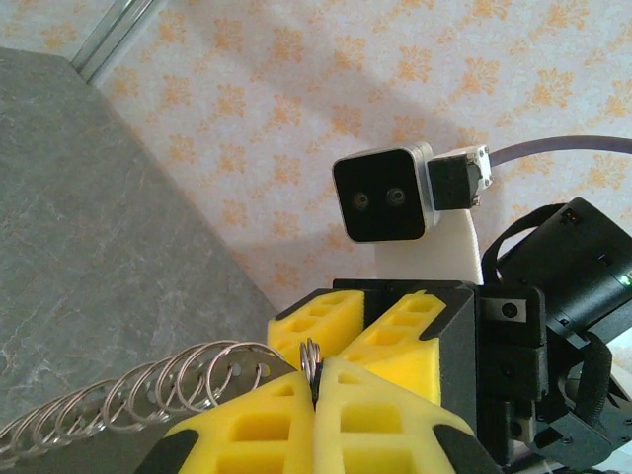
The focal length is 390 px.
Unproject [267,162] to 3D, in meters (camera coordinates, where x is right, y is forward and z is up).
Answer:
(-0.073, 0.640, 0.124)

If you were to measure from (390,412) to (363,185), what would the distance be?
12.4cm

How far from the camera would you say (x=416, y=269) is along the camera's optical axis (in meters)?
0.190

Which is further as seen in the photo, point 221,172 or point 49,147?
point 221,172

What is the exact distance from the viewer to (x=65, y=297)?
0.382 metres

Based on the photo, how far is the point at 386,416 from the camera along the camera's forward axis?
7.0 centimetres

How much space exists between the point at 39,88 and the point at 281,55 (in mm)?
337

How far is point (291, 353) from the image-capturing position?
12.4 centimetres

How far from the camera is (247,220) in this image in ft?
2.234

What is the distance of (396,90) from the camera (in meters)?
0.564

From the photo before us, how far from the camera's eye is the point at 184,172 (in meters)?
0.679

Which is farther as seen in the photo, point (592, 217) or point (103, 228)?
point (103, 228)

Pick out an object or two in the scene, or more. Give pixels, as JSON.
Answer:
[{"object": "keyring", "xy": [311, 354]}]

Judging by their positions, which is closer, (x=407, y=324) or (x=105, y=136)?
(x=407, y=324)

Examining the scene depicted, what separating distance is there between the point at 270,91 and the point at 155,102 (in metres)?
0.203

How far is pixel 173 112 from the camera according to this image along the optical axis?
64.9cm

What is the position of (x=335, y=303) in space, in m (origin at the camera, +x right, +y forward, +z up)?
(0.010, 0.161, -0.027)

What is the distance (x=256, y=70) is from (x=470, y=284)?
1.779 ft
